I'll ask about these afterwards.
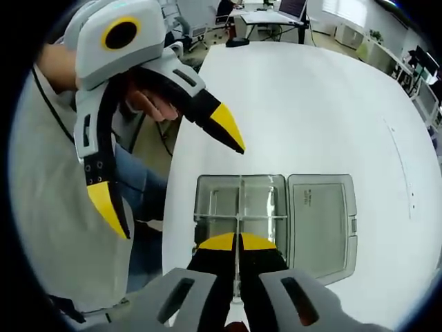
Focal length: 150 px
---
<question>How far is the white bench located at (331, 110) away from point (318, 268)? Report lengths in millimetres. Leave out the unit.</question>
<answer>323</answer>
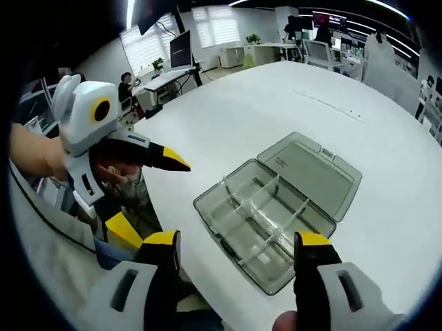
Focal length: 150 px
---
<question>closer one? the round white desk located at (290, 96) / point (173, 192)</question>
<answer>point (173, 192)</answer>
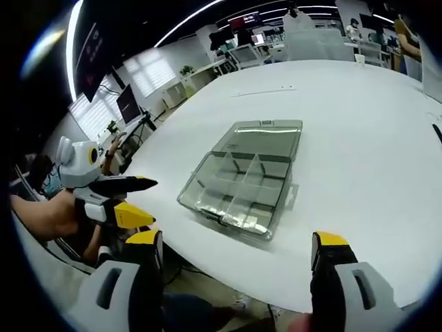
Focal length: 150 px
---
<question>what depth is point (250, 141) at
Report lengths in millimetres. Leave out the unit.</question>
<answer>301</answer>
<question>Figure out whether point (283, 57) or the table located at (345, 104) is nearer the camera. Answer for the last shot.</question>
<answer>table located at (345, 104)</answer>
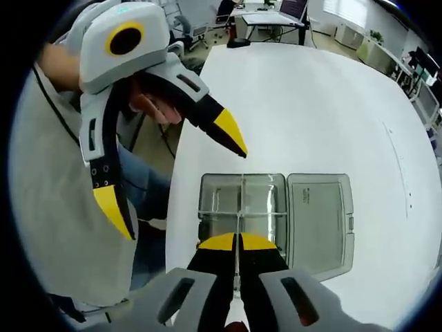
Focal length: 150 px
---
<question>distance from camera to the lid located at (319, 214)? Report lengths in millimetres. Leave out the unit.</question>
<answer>186</answer>
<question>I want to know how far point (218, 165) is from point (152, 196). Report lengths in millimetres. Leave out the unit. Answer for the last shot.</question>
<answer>257</answer>
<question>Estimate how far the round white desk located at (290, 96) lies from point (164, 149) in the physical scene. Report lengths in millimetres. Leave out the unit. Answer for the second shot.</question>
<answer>455</answer>
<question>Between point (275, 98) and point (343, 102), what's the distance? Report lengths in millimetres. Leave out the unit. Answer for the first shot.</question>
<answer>195</answer>
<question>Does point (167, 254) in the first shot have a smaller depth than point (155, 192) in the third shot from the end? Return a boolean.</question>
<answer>True</answer>
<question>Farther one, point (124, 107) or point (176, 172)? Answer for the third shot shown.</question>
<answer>point (124, 107)</answer>
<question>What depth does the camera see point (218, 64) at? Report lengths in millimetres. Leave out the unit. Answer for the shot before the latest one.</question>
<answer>3111</answer>
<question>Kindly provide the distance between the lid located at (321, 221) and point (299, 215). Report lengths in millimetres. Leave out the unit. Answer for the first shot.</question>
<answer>40</answer>
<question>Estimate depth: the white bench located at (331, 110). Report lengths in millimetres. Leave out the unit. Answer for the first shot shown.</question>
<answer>265</answer>
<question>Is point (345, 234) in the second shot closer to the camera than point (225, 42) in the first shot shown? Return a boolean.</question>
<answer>True</answer>
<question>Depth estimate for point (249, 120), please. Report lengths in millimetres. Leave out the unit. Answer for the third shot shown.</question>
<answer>401</answer>
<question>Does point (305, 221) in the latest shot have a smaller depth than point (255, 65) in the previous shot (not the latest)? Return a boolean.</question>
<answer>True</answer>
